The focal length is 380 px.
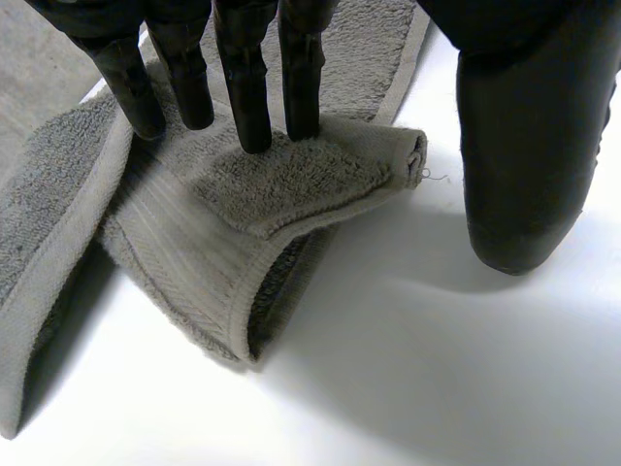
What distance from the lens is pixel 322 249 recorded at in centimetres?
15.3

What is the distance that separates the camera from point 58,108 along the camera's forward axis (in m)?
0.610

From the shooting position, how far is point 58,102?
0.608 m

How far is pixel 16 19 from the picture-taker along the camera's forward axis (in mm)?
560

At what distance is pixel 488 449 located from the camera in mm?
103

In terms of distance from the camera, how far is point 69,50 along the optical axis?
614 mm

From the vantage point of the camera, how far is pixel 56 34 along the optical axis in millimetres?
599

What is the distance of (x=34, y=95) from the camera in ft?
1.910

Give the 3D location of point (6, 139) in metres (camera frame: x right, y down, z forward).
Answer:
(-0.453, -0.144, 0.560)

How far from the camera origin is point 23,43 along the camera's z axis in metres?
0.568
